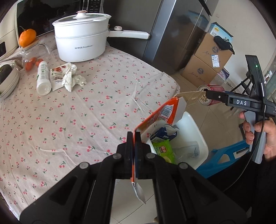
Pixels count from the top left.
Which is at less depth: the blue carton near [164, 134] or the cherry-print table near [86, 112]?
the cherry-print table
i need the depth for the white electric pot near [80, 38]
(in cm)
25.7 centimetres
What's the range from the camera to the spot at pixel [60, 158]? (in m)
0.168 metres
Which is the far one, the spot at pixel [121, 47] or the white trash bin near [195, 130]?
the spot at pixel [121, 47]
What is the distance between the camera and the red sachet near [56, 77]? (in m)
0.260 metres
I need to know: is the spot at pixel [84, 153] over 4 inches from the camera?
yes
